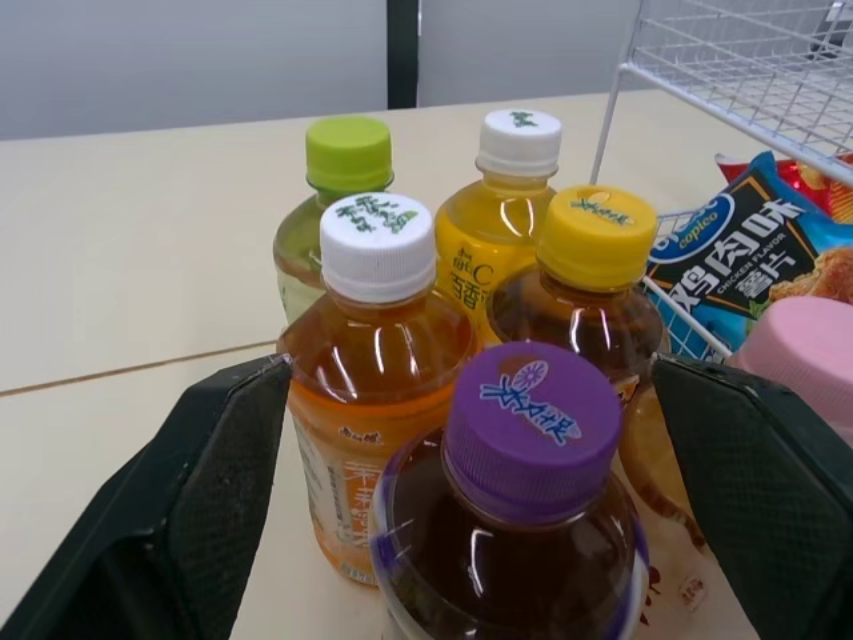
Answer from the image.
The side of the image the purple cap at pixel (531, 436) must move toward to reach the green-capped bottle is the left.
In image terms, the vertical direction the green-capped bottle must move to reach the purple cap at pixel (531, 436) is down.
Pushing the green-capped bottle to the purple cap at pixel (531, 436) moves it, in depth from the camera, closer
